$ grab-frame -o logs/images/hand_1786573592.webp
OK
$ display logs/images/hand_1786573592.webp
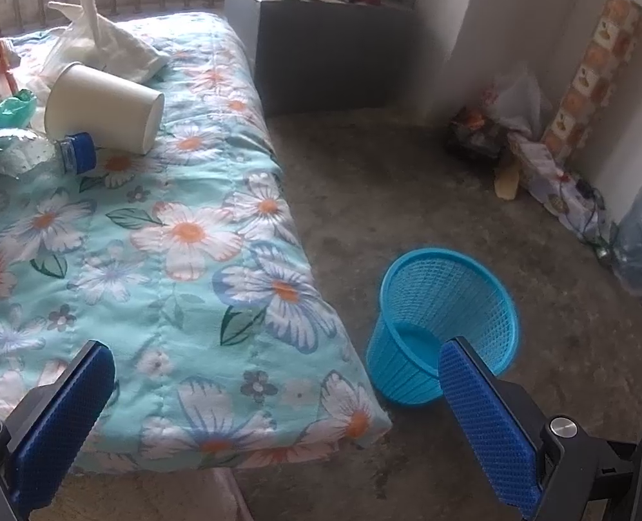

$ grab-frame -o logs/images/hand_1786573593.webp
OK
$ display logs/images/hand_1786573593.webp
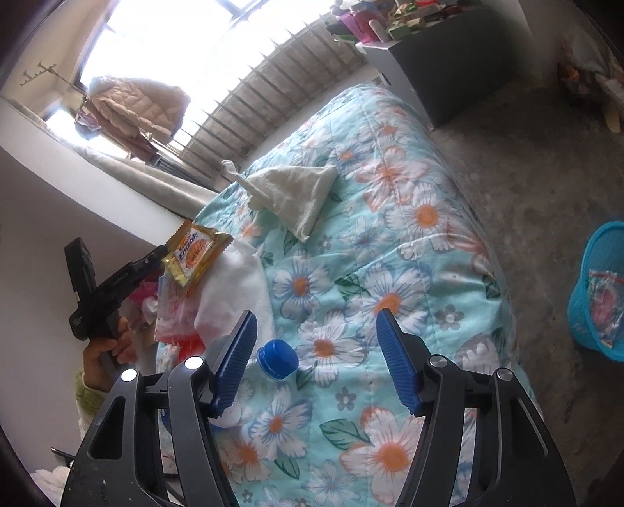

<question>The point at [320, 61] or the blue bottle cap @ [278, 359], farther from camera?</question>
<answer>The point at [320, 61].</answer>
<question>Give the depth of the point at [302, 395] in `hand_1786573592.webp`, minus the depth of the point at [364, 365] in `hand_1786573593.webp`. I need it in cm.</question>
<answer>4.4 centimetres.</answer>
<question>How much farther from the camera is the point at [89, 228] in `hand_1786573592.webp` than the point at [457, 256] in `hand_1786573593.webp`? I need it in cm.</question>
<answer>7.9 centimetres.</answer>
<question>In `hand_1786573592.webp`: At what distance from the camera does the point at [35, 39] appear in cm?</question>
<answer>About 40.7 centimetres.</answer>
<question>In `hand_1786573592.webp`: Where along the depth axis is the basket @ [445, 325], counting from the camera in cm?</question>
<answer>About 77.1 centimetres.</answer>
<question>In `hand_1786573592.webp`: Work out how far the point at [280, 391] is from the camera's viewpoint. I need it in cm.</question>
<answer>About 19.1 centimetres.</answer>
